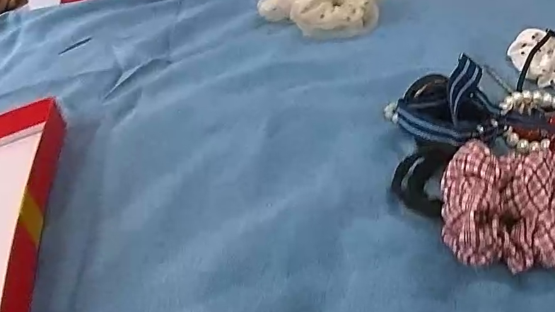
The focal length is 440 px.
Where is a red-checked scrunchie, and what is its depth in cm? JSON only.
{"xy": [501, 206], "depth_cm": 20.7}
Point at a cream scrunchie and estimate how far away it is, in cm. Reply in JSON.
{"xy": [340, 8], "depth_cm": 39.4}
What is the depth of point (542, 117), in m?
0.295
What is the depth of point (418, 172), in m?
0.265
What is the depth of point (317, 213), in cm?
25.0
